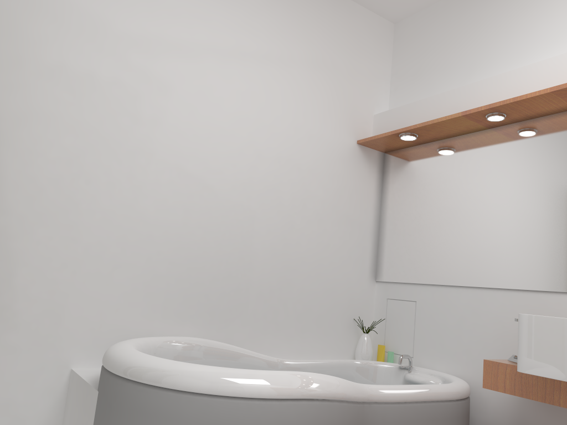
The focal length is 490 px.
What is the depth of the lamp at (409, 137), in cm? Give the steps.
Edges: (399, 136), (417, 136)
True span ≈ 11.2 cm
Apparent span = 417 − 399 = 18 px
Depth = focal length × true span ÷ apparent span = 490 × 11.2 ÷ 18 = 304.9 cm
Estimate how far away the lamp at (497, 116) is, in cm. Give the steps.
Edges: (485, 117), (505, 116)
True span ≈ 10.6 cm
Apparent span = √((505 − 485)² + (117 − 116)²) = 20 px
Depth = focal length × true span ÷ apparent span = 490 × 10.6 ÷ 20 = 259.7 cm
